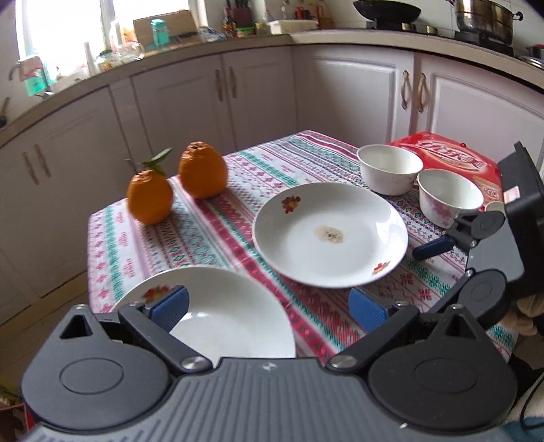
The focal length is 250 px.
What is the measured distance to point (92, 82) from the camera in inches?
23.64

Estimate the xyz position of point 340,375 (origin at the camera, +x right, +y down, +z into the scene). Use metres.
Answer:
(0.018, 0.038, 0.056)

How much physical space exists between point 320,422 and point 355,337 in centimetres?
19.0

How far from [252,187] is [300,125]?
38.83 inches

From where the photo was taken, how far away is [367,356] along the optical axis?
0.063 meters

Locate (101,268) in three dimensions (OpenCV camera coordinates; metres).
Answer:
(-0.240, 0.057, 0.303)

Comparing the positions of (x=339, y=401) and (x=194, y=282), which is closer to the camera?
(x=339, y=401)

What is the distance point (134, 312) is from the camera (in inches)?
3.25

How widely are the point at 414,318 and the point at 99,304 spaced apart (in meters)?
0.326

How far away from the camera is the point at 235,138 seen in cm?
110.2

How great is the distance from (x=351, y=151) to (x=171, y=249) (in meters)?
0.401

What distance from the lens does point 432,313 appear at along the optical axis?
0.270 feet

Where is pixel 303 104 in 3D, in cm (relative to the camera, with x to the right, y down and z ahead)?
(17.2, -62.1, 115.8)

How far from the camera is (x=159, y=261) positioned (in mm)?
307

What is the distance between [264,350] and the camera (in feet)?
0.645

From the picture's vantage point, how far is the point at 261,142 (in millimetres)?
1198

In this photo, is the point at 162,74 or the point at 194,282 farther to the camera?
the point at 162,74

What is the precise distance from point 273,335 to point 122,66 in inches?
36.79

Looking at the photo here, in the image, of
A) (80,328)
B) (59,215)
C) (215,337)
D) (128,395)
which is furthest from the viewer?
(59,215)

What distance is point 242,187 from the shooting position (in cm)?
42.5

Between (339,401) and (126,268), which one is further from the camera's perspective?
(126,268)

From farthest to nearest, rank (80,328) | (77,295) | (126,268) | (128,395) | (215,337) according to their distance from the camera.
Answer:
(77,295), (126,268), (215,337), (80,328), (128,395)

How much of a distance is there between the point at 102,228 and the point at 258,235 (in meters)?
0.292
